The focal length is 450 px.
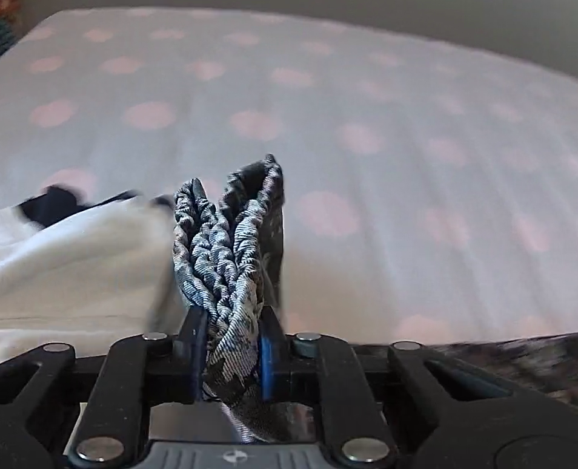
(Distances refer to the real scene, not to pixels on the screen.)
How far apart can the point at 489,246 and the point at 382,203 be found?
140 mm

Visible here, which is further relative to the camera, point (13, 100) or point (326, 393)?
point (13, 100)

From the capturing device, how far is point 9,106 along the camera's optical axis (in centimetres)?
55.2

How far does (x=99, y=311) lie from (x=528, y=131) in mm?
778

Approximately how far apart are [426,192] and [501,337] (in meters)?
0.213

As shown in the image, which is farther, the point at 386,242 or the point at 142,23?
the point at 142,23

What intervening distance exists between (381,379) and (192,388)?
0.041m

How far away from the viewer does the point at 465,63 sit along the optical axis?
36.52 inches

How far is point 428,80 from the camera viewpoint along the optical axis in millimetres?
803

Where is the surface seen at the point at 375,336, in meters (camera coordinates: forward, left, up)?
(0.390, -0.078, -0.090)

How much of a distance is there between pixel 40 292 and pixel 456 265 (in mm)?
400

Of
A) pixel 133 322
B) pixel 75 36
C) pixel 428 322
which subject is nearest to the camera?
pixel 133 322

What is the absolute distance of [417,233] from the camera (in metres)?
0.490

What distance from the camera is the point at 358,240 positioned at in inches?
18.42

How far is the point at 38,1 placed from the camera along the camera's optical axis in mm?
1481

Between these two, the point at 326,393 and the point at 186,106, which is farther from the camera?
the point at 186,106

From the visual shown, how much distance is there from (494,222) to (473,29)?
1.553 meters

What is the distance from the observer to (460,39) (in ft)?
5.673

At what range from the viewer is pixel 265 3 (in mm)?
1594

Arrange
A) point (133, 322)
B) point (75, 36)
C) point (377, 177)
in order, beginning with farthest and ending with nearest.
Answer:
point (75, 36), point (377, 177), point (133, 322)

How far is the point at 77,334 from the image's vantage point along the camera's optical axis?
23.0 cm

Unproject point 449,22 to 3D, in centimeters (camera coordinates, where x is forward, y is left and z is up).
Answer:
(167.7, -70.1, 87.6)

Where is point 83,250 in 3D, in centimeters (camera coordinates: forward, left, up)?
(27.0, 13.2, -1.2)
